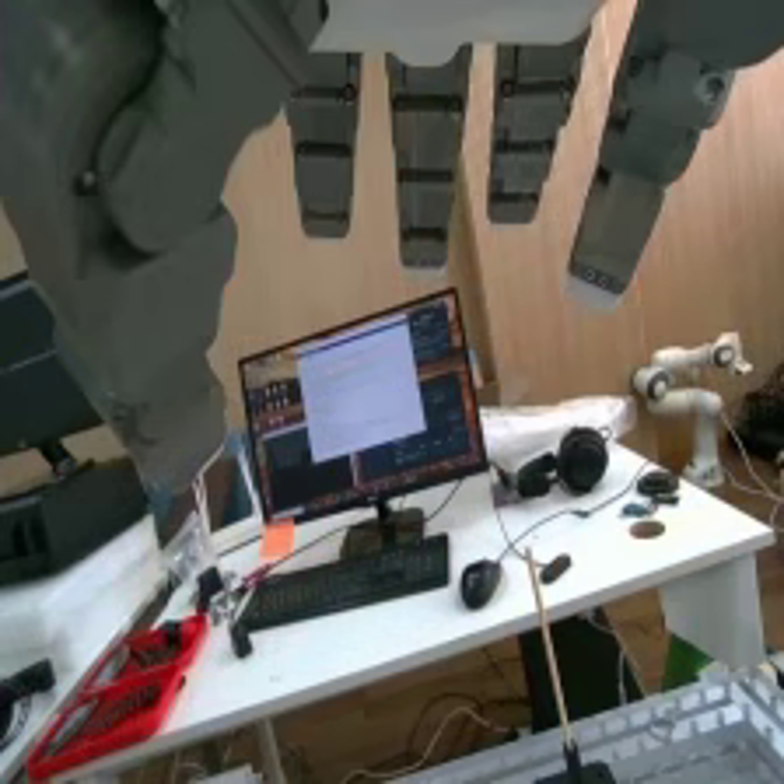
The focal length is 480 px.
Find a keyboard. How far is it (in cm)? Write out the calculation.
Pixel: (404, 568)
Edge pixels: (246, 611), (446, 559)
Size in the image = sqrt((446 - 246)^2 + (611 - 559)^2) = 207 px
Real size: about 41.7 cm
Distance from the camera = focal length * real size / size in the image = 480 * 41.7 / 207 = 96.7 cm
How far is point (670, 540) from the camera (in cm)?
80.4
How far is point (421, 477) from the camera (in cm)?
109.0
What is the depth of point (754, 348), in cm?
271.2
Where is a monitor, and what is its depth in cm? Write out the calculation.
Pixel: (376, 411)
Edge pixels: (252, 447), (475, 406)
Size in the image = sqrt((475 - 252)^2 + (447 - 406)^2) = 227 px
Real size: about 53.2 cm
Distance from the camera = focal length * real size / size in the image = 480 * 53.2 / 227 = 112.5 cm
